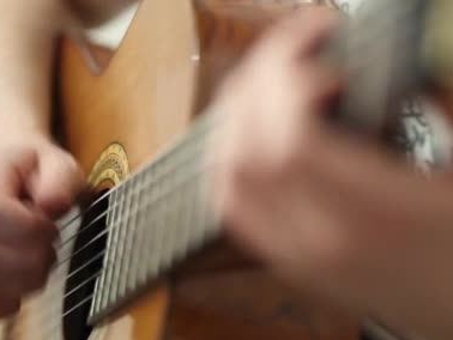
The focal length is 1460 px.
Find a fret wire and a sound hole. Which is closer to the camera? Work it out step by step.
Fret wire: at (132, 231), depth ≈ 70.3 cm
Sound hole: at (84, 274), depth ≈ 78.4 cm
Depths: 70.3 < 78.4
Closer: fret wire
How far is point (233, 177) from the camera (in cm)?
53.0
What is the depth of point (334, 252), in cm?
52.0
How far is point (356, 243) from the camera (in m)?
0.52
